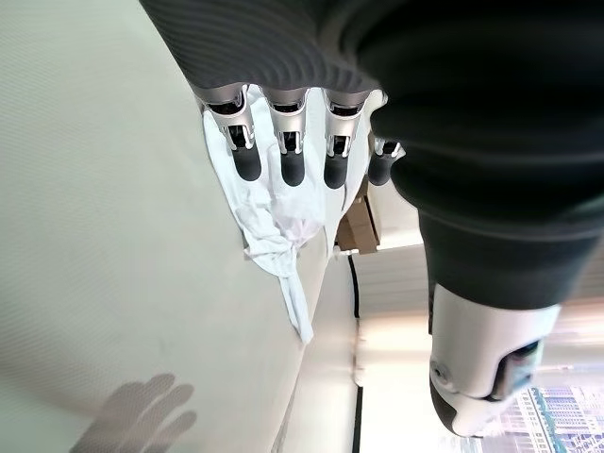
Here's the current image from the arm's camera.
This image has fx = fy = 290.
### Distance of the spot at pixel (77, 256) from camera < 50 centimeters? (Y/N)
Y.

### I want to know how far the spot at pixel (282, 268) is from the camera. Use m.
That's 0.456 meters.

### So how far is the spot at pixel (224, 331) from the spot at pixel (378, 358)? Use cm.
Estimated: 218.7 centimeters.

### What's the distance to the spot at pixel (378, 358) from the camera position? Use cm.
It's about 227.9 centimeters away.

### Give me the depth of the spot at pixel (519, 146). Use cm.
It's about 4.5 centimeters away.

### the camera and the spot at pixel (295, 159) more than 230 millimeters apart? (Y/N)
N.

